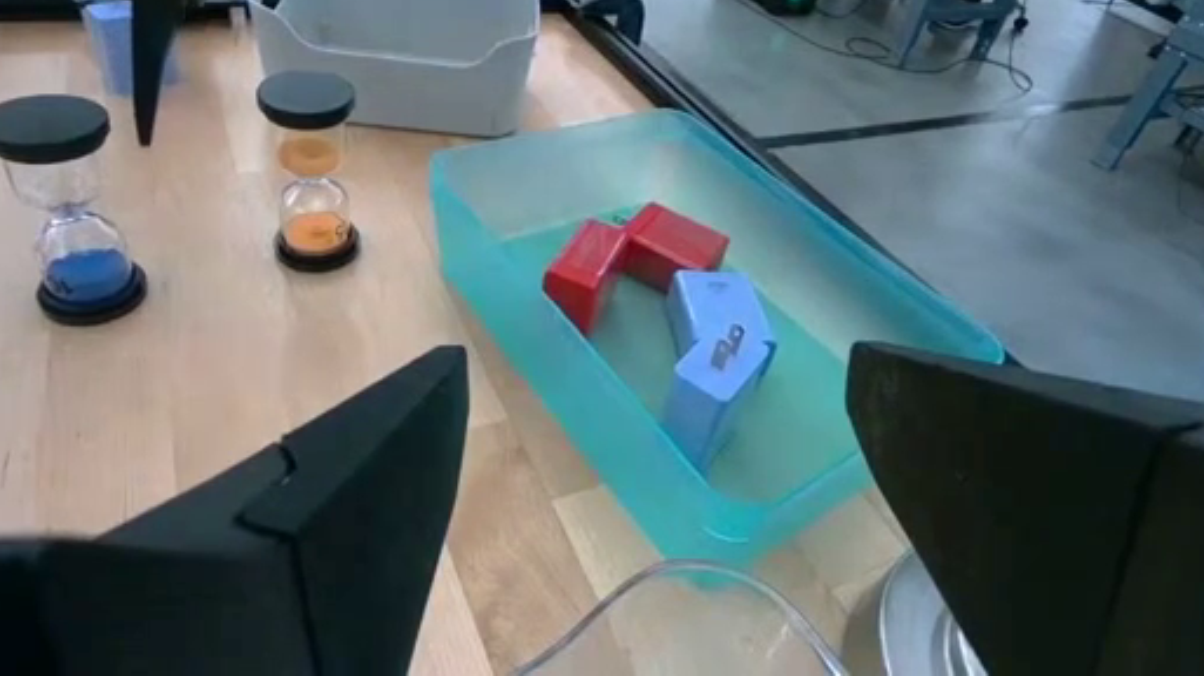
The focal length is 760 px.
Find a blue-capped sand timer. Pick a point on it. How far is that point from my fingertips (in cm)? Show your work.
Where the fingertips would meet: pixel (669, 379), depth ≈ 10.9 cm
Blue-capped sand timer: pixel (43, 132), depth ≈ 31.3 cm
Ahead = object depth − fingertip depth = 31.3 − 10.9 = 20.4 cm
Right of the fingertips ≈ -23.9 cm
Down from the fingertips ≈ -6.7 cm
Total distance = √(ahead² + right² + down²) = √(20.4² + (-23.9)² + (-6.7)²) = 32.1 cm
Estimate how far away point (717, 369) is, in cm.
32.8
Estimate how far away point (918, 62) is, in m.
3.34
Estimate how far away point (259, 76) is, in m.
0.58
